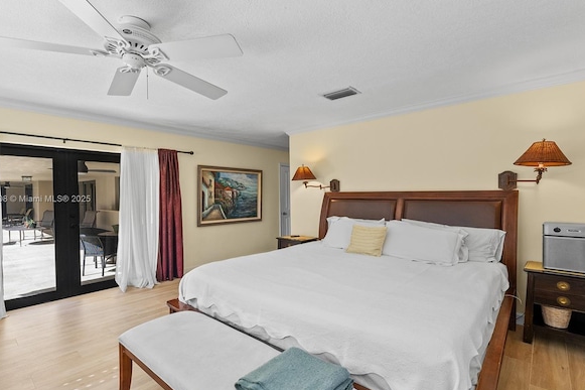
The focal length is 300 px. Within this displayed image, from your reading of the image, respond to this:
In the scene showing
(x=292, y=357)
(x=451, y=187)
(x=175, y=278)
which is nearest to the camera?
(x=292, y=357)

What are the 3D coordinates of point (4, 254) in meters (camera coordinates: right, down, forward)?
(-3.37, 0.70, 3.42)

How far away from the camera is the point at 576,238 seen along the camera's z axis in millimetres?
2608

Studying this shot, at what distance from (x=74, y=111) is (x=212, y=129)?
187cm

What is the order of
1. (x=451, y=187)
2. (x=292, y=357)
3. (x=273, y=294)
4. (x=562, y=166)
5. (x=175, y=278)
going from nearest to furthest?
(x=292, y=357), (x=273, y=294), (x=562, y=166), (x=451, y=187), (x=175, y=278)

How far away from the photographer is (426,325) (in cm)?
155

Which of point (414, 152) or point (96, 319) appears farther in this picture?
point (414, 152)

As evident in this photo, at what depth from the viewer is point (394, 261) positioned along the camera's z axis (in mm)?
2943

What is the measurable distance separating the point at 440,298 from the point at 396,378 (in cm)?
67

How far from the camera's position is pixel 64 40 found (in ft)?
6.82

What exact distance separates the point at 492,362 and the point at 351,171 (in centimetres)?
302

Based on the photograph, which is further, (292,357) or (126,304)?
(126,304)

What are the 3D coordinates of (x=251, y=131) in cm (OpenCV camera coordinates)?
(-70, -107, 508)

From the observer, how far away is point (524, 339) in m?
2.76

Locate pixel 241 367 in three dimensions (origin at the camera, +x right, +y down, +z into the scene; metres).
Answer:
(-0.26, 0.87, 1.51)

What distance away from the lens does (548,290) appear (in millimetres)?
2654

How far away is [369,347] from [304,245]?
7.49ft

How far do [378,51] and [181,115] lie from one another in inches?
108

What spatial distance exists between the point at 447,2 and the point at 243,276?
7.53ft

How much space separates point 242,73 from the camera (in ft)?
8.97

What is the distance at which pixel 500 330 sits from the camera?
2108mm

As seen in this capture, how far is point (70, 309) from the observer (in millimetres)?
3460

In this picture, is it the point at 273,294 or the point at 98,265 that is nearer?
the point at 273,294
